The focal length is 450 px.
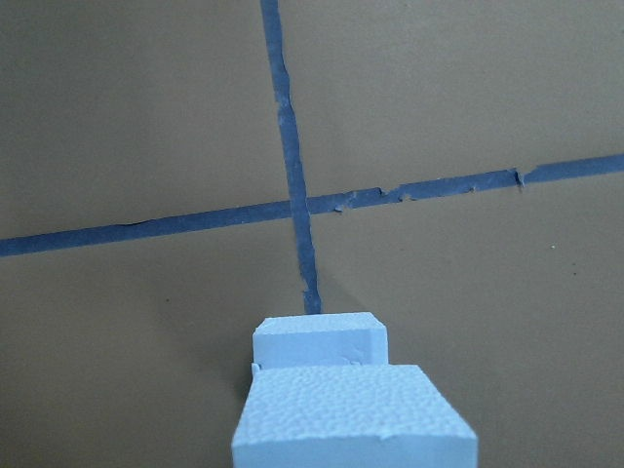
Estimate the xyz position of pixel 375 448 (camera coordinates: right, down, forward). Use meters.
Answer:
(0.016, 0.053, 0.112)

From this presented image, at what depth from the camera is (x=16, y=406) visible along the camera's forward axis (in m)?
0.256

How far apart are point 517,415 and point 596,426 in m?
0.045

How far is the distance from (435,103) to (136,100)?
0.563ft

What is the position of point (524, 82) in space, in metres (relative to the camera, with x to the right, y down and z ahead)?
(0.121, -0.088, 0.259)

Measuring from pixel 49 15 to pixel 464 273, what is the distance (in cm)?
28.2

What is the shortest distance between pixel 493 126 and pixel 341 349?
0.516 ft

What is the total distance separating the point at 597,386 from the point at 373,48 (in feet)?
0.754

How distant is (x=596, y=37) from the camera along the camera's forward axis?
25.9 centimetres

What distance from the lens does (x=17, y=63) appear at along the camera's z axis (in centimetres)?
26.2

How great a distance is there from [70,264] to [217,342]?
0.095m

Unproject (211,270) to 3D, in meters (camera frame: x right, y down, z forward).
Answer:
(-0.058, 0.019, 0.258)

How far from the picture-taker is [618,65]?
25.9cm

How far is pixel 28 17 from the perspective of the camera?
0.262 m

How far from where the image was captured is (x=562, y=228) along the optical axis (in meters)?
0.257

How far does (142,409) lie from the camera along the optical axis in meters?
0.256

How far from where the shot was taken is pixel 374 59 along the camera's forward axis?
0.855ft

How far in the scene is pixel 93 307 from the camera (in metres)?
0.258
